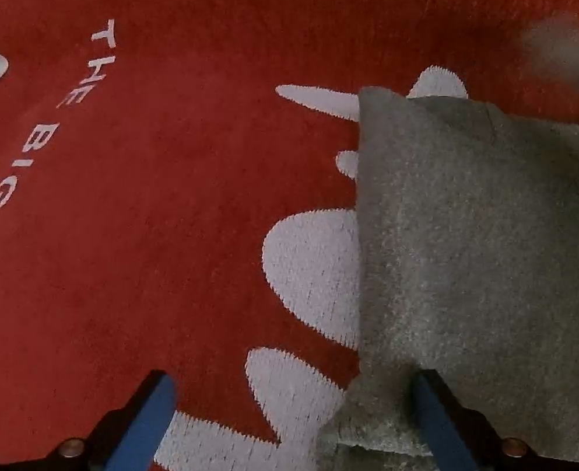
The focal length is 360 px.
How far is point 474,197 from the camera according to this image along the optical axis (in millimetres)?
147

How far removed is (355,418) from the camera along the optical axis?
0.10 m

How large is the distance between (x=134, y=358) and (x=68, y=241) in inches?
3.16

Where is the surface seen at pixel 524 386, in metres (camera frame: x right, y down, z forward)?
(0.089, 0.054, 0.104)

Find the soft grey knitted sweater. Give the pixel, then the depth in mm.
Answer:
[511, 276], 129 mm

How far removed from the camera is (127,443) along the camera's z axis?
0.242ft

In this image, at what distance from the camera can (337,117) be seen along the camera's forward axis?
0.655ft

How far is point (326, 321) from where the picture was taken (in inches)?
5.47

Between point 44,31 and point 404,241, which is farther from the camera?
point 44,31

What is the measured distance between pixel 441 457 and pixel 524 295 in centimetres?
8.0

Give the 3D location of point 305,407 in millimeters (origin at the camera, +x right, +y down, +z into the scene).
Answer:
(6, 64, 122)

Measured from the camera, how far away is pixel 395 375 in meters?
0.11

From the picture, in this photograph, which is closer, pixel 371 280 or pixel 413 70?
pixel 371 280

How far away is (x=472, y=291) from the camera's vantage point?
5.00 inches

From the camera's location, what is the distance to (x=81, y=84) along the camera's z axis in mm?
250

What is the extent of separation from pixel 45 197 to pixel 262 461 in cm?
19.4

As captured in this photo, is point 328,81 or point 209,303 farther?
point 328,81

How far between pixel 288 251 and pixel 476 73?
168 millimetres
